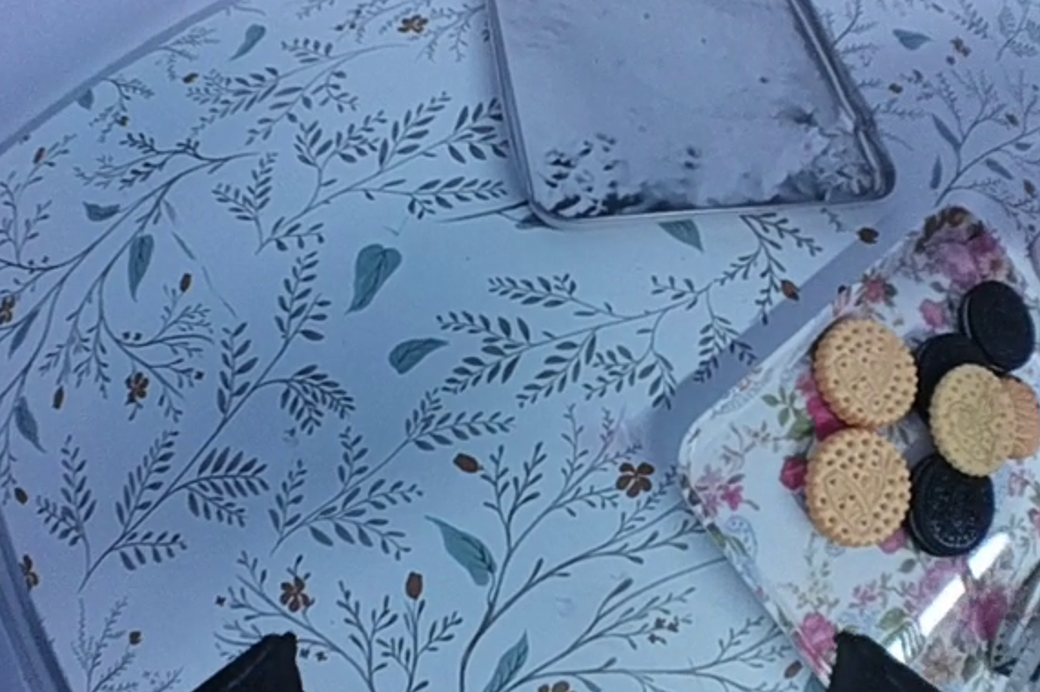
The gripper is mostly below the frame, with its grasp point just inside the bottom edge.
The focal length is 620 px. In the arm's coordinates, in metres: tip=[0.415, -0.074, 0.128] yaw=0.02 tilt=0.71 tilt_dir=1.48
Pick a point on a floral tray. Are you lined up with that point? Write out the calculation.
Floral tray: at (935, 609)
Spot straight below the gripper: (537, 593)
Offset right in the picture ≈ 0.171 m
Offset up in the picture ≈ -0.021 m
Picture right, in the arm's axes = (cos(yaw), sin(yaw)) = (cos(0.02), sin(0.02)) = (1.000, 0.020)
Picture up, in the arm's axes = (-sin(yaw), cos(yaw)) = (-0.020, 1.000)
Move = offset right · picture right + offset up · picture up = 0.171 · (1.000, 0.020) + (-0.021) · (-0.020, 1.000) = (0.171, -0.018) m
New position = tip + move = (0.415, -0.074) + (0.171, -0.018) = (0.586, -0.092) m
Distance to move = √(0.171² + (-0.018)²) = 0.172 m
Lined up (within 0.02 m)? 0.172 ≥ 0.02, so no
